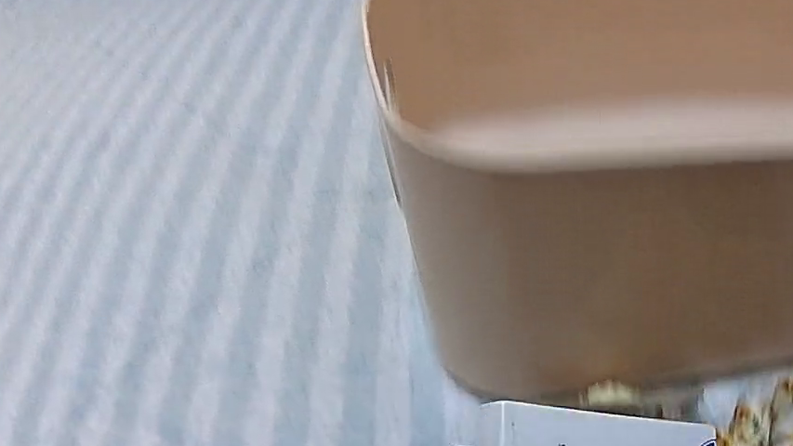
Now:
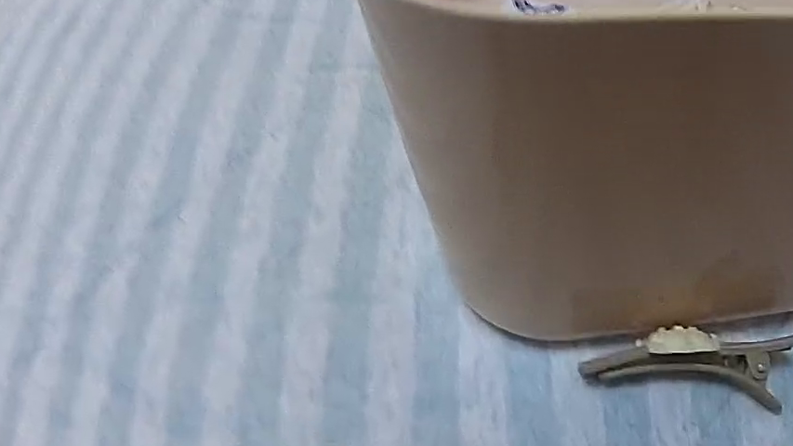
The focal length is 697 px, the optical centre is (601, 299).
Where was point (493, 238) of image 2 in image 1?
[474, 315]
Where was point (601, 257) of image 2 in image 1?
[550, 328]
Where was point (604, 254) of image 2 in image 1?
[552, 325]
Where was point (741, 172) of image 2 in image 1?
[640, 261]
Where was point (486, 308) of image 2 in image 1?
[466, 374]
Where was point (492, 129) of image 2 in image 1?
[478, 234]
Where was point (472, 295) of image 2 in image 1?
[455, 365]
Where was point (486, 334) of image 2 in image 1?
[464, 395]
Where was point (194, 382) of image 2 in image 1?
[235, 432]
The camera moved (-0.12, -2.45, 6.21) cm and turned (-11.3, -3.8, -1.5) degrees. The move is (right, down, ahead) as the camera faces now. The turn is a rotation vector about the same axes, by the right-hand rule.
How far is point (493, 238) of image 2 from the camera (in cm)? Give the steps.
Match in image 1: (474, 315)
Lens distortion: small
Without the rotation = (474, 315) rotated by (11.3, 3.8, 1.5) degrees = (521, 174)
Parallax in y = 174 - 238 = -64 px
Pixels from centre = 174 - 299 = -125 px
Depth = (focal length · move down - pixels from centre · move ahead) / parallax = (697 · (-2.45) - (-125) · 6.21) / (-64) = (-1707.65 - (-776.25)) / (-64) = -931.4 / (-64) = 14.6 cm
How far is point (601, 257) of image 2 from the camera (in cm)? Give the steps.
Match in image 1: (550, 328)
Lens distortion: small
Without the rotation = (550, 328) rotated by (11.3, 3.8, 1.5) degrees = (597, 189)
Parallax in y = 189 - 257 = -68 px
Pixels from centre = 189 - 299 = -110 px
Depth = (focal length · move down - pixels from centre · move ahead) / parallax = (697 · (-2.45) - (-110) · 6.21) / (-68) = (-1707.65 - (-683.1)) / (-68) = -1024.55 / (-68) = 15.1 cm
